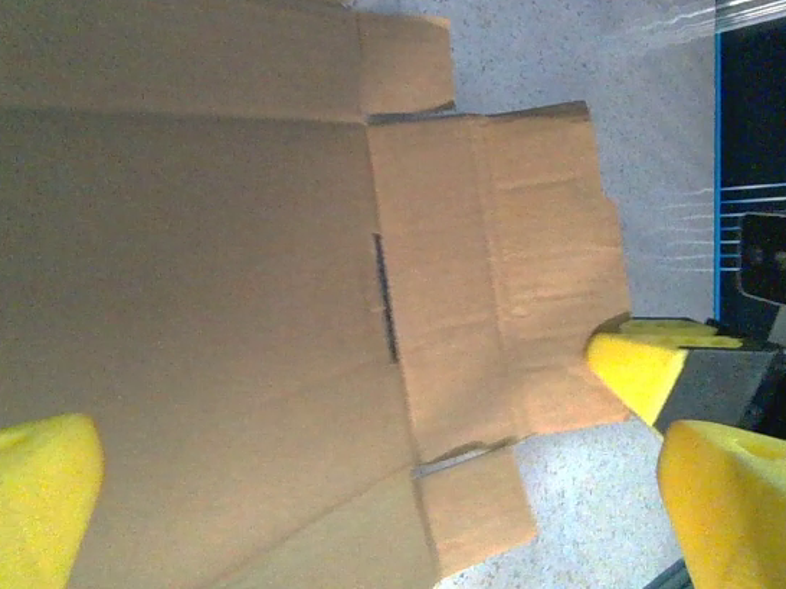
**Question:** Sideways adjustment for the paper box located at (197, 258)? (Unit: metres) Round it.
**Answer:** 0.06m to the left, approximately.

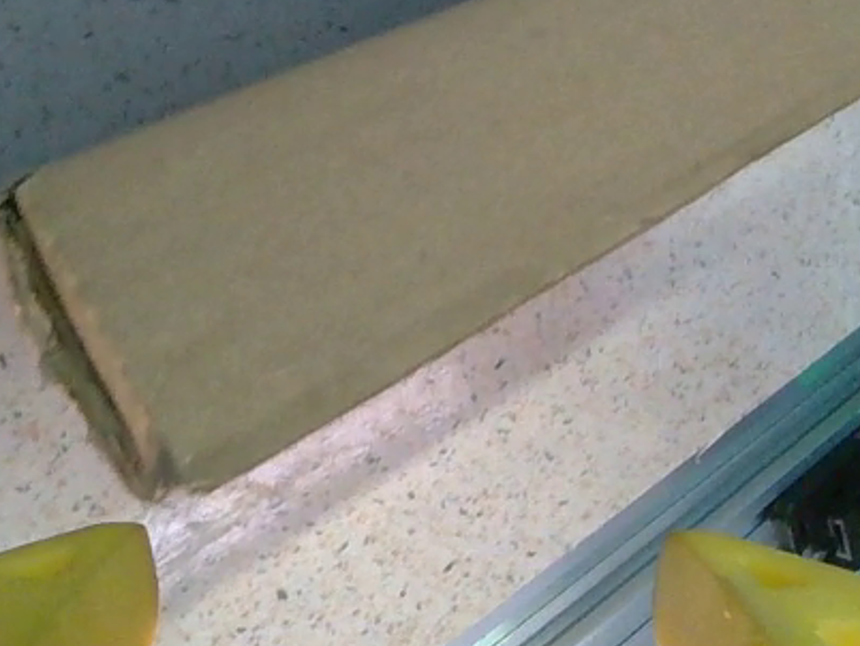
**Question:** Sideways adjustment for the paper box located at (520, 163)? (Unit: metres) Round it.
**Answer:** 0.02m to the right, approximately.

